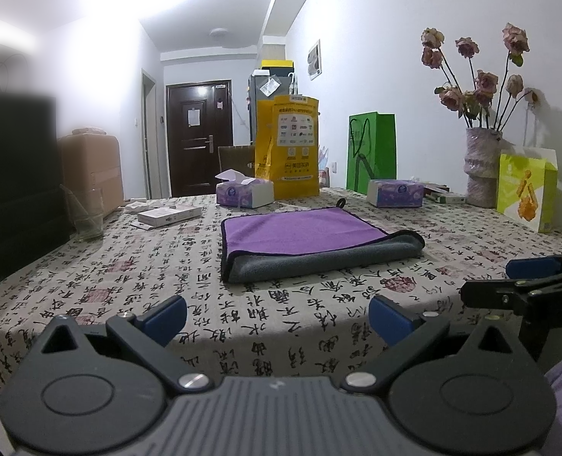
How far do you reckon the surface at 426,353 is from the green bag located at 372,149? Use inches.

33.5

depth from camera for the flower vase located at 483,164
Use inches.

26.0

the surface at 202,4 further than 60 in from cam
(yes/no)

Yes.

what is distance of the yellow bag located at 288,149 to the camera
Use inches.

30.8

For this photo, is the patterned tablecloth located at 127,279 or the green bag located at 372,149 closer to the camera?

patterned tablecloth

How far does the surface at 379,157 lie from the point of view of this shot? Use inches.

32.6

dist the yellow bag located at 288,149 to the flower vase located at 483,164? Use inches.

22.8

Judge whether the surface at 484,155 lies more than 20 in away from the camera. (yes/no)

Yes.

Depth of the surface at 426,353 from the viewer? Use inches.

2.8

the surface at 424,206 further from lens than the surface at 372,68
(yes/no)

No.

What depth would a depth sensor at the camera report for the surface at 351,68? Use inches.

66.8

